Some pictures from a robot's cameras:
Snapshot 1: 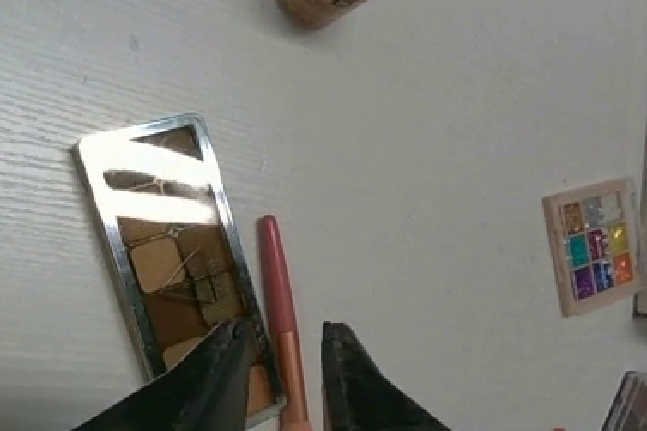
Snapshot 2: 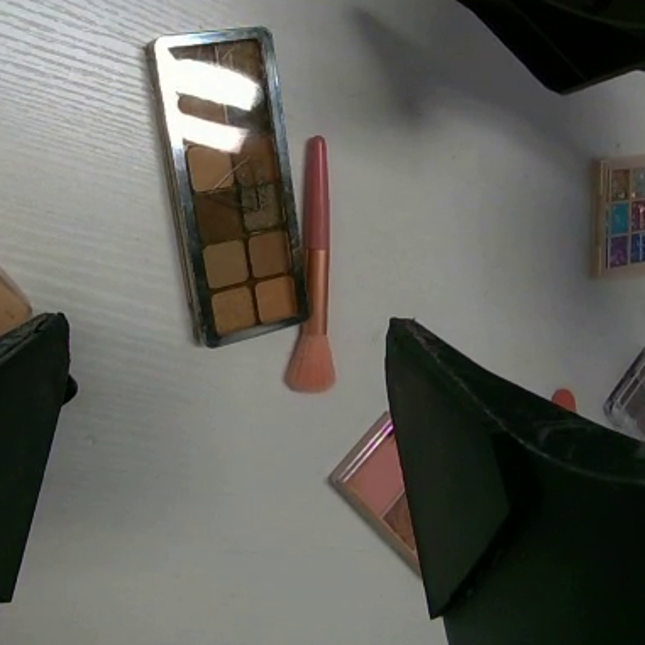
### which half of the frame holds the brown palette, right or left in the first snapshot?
left

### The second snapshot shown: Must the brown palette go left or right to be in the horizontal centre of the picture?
right

